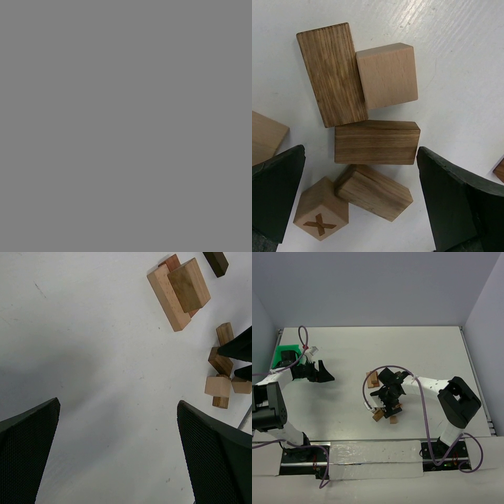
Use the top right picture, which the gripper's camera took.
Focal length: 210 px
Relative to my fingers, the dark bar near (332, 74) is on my left.
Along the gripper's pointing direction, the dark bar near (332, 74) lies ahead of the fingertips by 0.8 inches.
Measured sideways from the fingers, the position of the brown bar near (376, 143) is 0.5 inches to the right.
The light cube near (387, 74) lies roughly 2.4 inches from the fingertips.
